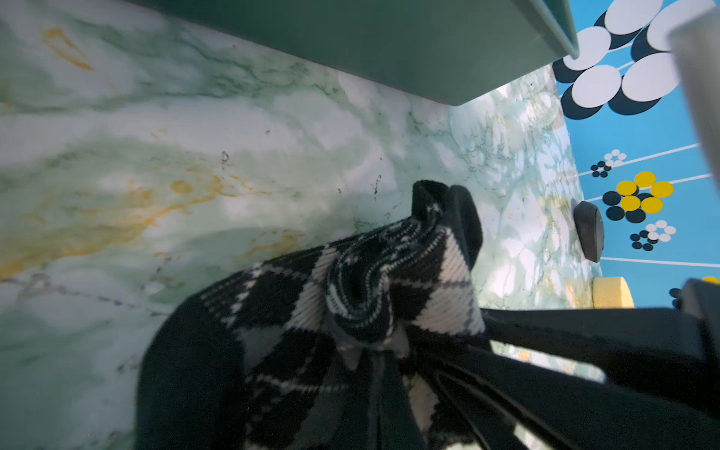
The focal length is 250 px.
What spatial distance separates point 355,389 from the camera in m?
0.068

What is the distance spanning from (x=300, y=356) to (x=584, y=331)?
8.7cm

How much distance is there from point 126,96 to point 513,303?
10.66 inches

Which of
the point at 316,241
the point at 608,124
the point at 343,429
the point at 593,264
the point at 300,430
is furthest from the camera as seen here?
the point at 608,124

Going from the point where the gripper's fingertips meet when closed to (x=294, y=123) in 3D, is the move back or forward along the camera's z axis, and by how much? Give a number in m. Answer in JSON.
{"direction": "forward", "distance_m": 0.021}

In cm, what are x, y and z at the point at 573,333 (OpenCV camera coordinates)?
(6.1, 3.6, 7.7)

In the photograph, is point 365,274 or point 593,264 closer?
point 365,274

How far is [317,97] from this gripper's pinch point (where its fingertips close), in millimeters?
111

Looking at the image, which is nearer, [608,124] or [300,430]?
[300,430]

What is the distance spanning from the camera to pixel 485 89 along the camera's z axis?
184 mm

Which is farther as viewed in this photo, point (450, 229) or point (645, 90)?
point (645, 90)

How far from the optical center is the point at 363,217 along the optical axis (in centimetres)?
13.2

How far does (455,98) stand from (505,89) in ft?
0.536

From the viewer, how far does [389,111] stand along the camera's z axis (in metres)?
0.160

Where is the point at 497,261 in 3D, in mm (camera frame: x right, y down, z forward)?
(106, 43, 217)

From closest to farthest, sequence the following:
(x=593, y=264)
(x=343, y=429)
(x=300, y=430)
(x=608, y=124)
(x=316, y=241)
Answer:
(x=343, y=429), (x=300, y=430), (x=316, y=241), (x=593, y=264), (x=608, y=124)

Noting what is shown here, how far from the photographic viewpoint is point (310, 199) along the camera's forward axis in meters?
0.114

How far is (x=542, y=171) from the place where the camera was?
34.8cm

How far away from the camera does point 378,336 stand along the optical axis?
7.7 centimetres

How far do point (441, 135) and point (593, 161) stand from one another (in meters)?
0.519

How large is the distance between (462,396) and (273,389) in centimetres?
6.6

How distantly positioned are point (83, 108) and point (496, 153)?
10.99 inches

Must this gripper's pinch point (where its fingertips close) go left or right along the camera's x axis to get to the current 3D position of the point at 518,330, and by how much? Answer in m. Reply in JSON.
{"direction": "right", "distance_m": 0.050}

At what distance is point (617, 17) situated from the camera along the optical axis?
0.481 m

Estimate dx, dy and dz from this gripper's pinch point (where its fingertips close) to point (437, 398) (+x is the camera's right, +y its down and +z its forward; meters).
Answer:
(0.025, 0.018, 0.003)

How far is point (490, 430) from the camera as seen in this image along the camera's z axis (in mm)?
87

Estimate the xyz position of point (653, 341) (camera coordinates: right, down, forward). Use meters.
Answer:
(0.074, 0.033, 0.067)
